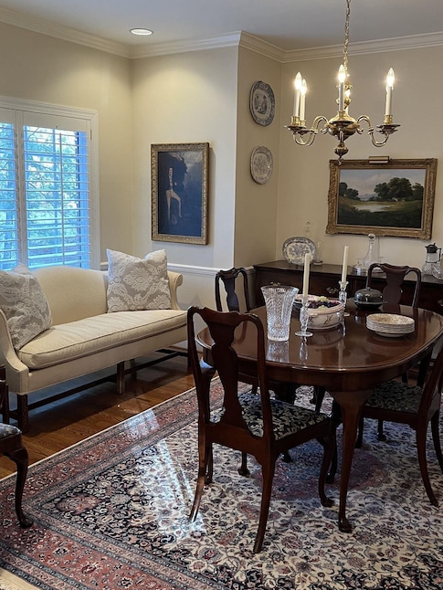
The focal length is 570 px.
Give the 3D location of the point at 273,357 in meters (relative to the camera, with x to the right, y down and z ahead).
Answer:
(0.23, 0.27, 2.51)

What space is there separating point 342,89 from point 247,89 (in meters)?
2.13

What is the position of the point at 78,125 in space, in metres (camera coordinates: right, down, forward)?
(-1.24, -1.46, 4.82)

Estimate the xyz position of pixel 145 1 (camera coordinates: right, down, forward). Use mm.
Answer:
(-528, -2046, 3856)

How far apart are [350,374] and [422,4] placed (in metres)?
2.82

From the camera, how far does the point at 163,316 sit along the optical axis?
4.54 meters

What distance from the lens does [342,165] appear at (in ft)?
16.6

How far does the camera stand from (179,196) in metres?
5.20

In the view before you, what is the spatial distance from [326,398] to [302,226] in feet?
6.05

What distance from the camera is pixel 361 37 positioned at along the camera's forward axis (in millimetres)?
4689

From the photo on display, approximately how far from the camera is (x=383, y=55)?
4789 millimetres

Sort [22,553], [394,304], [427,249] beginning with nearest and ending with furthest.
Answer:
1. [22,553]
2. [394,304]
3. [427,249]

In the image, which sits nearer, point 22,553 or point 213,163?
point 22,553

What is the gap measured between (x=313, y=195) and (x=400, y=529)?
335 centimetres

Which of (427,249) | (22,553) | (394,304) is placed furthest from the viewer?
(427,249)

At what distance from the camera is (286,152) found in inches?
212

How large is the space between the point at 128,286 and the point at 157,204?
107 centimetres

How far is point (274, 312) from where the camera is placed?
2850mm

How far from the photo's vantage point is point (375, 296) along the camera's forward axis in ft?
11.6

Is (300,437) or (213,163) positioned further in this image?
(213,163)

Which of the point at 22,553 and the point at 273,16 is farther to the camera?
the point at 273,16

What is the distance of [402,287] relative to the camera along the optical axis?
4451mm

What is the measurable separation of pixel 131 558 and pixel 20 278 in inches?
79.7
